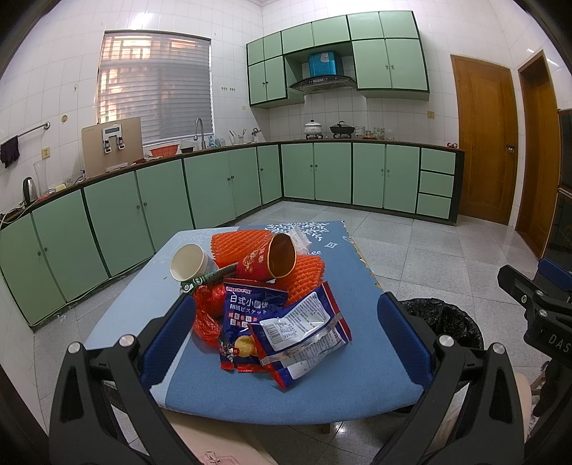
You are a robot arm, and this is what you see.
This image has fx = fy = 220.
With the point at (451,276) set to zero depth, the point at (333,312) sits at -0.8 m.
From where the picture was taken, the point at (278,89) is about 2.4 m away.
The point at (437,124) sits 1.9 m from the camera.
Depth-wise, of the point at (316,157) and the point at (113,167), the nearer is the point at (113,167).
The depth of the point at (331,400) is 0.2 m.
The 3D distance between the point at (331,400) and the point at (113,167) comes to 1.9 m.
